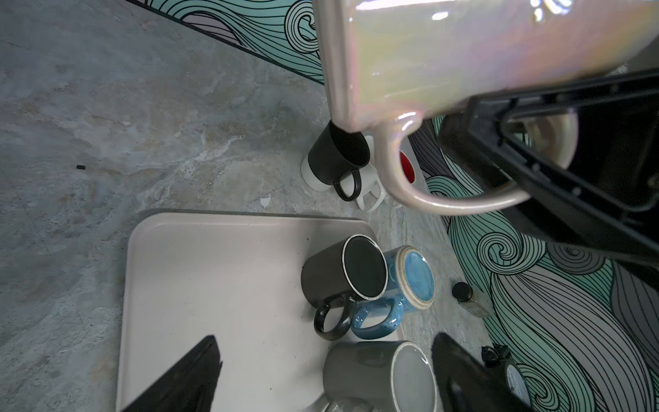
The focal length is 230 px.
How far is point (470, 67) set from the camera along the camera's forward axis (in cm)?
8.2

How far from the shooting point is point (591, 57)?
8.5 centimetres

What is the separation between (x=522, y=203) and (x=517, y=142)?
33mm

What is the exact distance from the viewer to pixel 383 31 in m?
0.074

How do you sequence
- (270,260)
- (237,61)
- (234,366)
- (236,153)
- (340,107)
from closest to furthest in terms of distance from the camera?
(340,107), (234,366), (270,260), (236,153), (237,61)

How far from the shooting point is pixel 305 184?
16.79 inches

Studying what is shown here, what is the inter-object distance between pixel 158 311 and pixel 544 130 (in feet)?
1.049

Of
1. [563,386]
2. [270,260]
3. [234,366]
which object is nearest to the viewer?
[234,366]

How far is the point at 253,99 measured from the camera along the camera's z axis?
0.434 metres

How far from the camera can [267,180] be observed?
0.380 m

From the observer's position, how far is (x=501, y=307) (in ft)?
2.119

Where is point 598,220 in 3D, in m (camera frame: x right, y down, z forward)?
(0.106, 0.003, 0.090)

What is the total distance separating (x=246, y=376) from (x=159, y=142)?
291 mm

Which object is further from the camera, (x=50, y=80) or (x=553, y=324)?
(x=553, y=324)

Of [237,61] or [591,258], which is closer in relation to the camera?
[237,61]

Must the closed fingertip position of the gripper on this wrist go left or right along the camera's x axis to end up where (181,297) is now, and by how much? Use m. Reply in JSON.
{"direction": "left", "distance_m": 0.154}

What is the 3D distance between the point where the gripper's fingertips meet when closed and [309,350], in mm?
249

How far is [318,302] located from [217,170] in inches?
9.00

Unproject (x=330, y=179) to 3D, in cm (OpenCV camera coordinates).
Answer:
(0.9, -5.0, 40.6)

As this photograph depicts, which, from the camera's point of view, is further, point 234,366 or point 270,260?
point 270,260

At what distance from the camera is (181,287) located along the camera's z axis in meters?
0.252

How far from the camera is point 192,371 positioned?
0.074m

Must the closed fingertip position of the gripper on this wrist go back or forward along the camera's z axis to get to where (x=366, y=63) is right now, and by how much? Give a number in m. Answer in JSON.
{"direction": "back", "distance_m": 0.017}

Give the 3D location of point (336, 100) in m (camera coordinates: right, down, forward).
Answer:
(0.004, -0.039, 0.088)

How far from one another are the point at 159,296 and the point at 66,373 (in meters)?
0.076

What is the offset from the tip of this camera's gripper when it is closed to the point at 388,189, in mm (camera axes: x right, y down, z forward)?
(28, -59, 8)

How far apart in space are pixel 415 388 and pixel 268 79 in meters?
0.536
